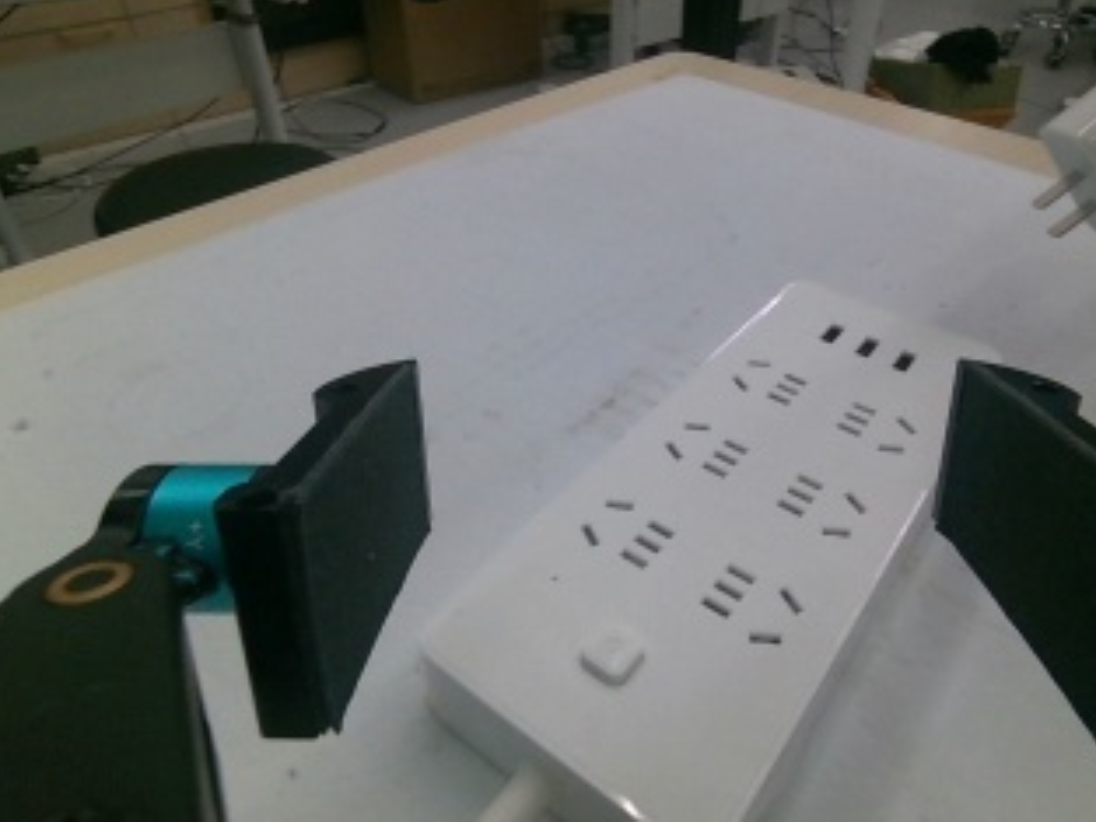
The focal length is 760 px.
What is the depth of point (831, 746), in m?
0.20
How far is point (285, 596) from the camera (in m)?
0.07
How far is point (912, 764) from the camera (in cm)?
19.2
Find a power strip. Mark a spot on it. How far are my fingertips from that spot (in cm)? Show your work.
Where the fingertips would meet: pixel (681, 452), depth: about 11.4 cm
Power strip: pixel (639, 645), depth: about 18.2 cm
Forward = object depth - fingertip depth = 18.2 - 11.4 = 6.8 cm
Right of the fingertips: about -0.4 cm
Down from the fingertips: about 5.1 cm
Total distance = sqrt(forward^2 + right^2 + down^2) = sqrt(6.8^2 + (-0.4)^2 + 5.1^2) = 8.5 cm
